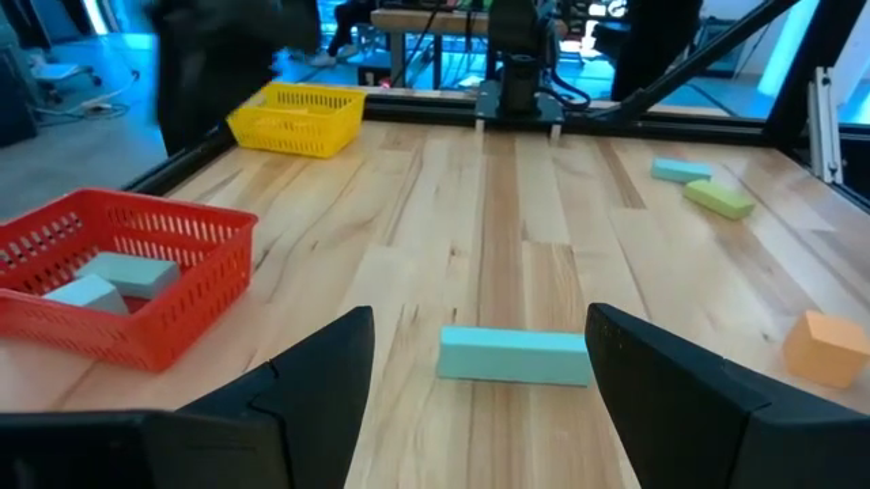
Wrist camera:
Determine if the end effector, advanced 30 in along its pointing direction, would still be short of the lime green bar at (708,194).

No.

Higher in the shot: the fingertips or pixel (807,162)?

Pixel (807,162) is higher in the shot.

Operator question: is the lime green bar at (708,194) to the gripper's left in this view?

No.

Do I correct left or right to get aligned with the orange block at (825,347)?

Confirmed: right.

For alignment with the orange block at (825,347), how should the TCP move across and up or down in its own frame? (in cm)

The sideways and vertical offset from the gripper's axis to the orange block at (825,347) is 22 cm to the right and 9 cm down.

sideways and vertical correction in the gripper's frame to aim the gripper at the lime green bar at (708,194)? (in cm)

It's 27 cm to the right and 5 cm down in the gripper's frame.

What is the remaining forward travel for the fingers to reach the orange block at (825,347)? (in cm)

Looks like 13 cm.

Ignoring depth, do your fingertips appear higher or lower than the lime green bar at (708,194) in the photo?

The fingertips are lower in the photo.

